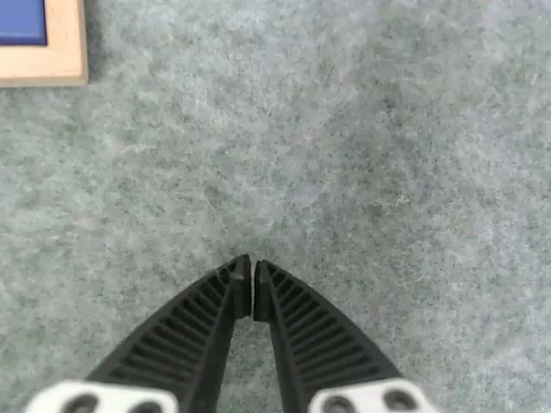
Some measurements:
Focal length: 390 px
camera depth of the point at <196, 383> = 3.1 in
the point at <469, 98> depth value = 6.1 in
distance from camera to the point at <458, 391> = 5.7 in
the point at <145, 149> depth estimate = 5.1 in
sensor-to-point at <126, 329> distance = 4.9 in
sensor-to-point at <139, 91> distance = 5.2 in
depth of the point at <260, 224> = 5.3 in
the point at <126, 329> ↔ the point at <260, 224> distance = 2.2 in
